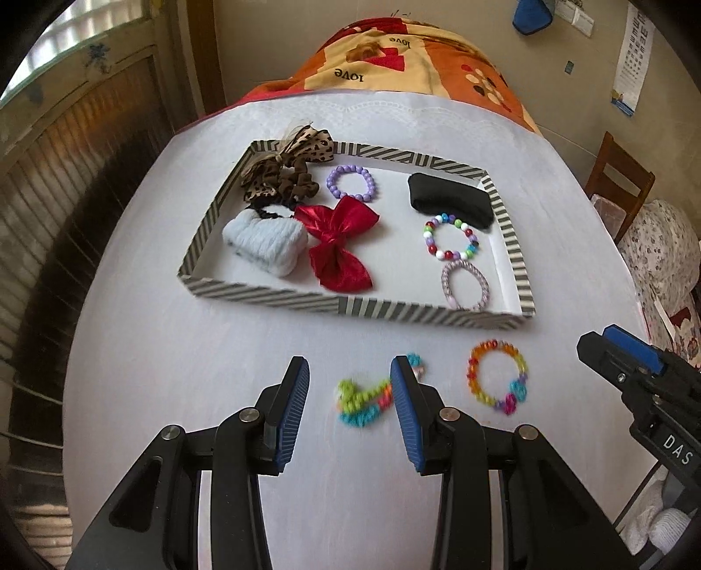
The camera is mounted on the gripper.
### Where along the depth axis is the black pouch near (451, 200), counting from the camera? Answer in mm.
approx. 292 mm

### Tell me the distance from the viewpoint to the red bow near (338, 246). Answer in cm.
approx. 24.8 cm

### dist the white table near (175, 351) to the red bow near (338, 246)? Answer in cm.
approx. 18.2 cm

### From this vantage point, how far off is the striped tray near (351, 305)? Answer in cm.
approx. 21.3 cm

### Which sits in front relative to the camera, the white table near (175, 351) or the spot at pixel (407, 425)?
the spot at pixel (407, 425)

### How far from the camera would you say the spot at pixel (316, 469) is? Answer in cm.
approx. 17.2 cm

